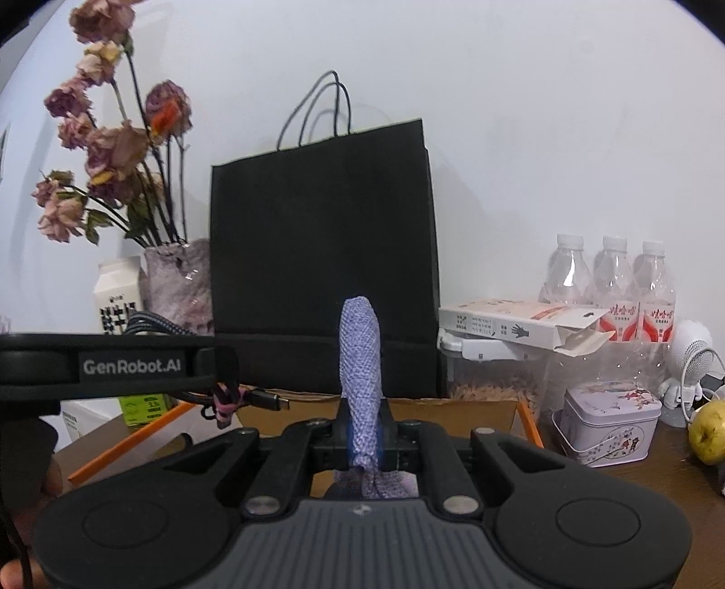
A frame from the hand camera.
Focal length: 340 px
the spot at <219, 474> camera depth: 64 millimetres.
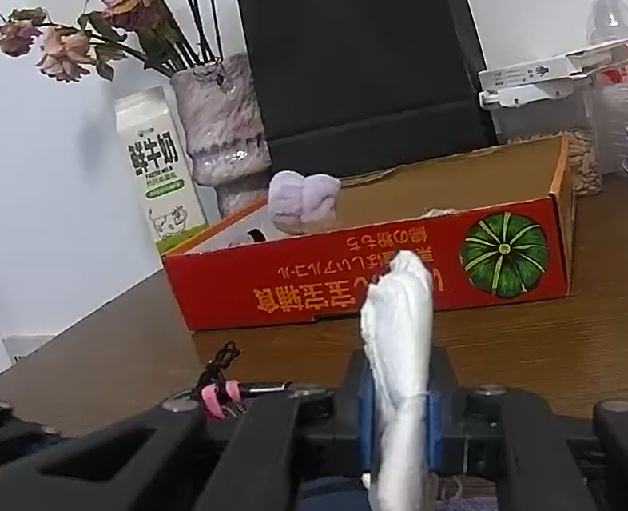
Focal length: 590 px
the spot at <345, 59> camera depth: 612 millimetres.
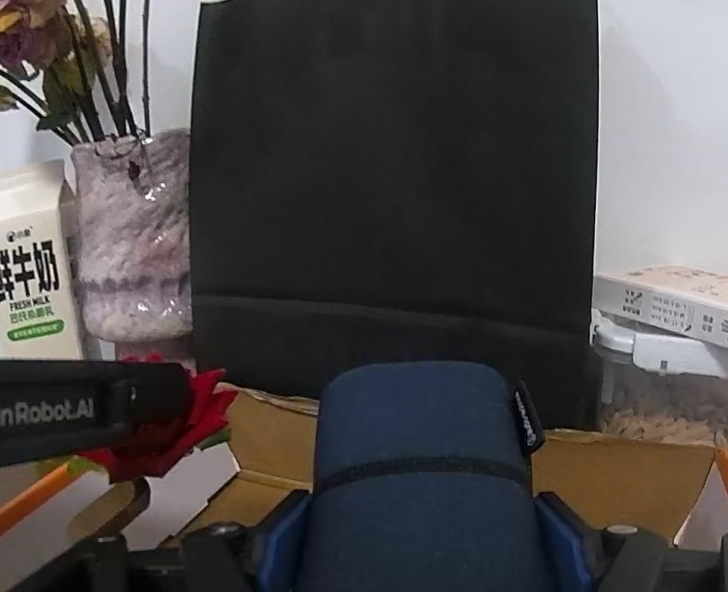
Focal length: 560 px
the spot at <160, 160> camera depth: 353 millimetres.
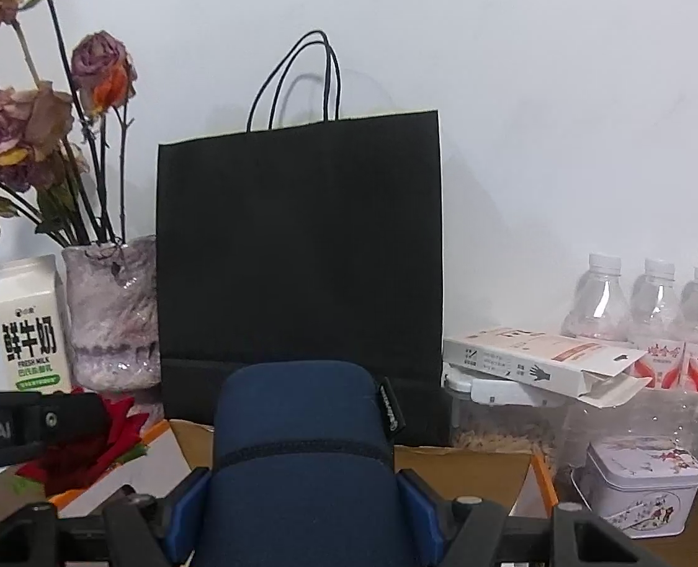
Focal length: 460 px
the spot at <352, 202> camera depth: 342 millimetres.
